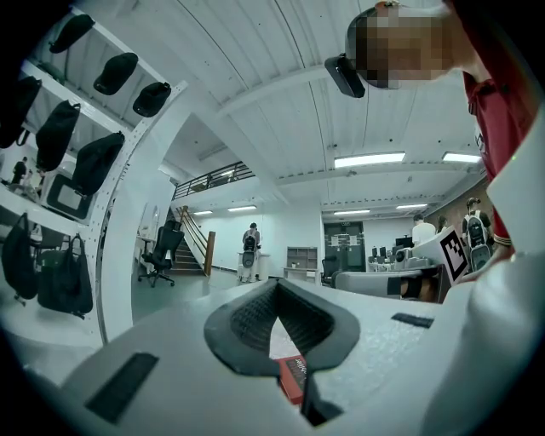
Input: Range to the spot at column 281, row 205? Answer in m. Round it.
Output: 4.46 m
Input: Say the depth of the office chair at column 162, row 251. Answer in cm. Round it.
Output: 174 cm
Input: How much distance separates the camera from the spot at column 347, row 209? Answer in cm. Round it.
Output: 428 cm
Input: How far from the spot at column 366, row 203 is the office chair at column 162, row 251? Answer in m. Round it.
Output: 5.84 m
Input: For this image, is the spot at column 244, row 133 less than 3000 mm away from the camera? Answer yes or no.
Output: yes
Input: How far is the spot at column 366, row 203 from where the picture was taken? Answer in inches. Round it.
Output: 160 in
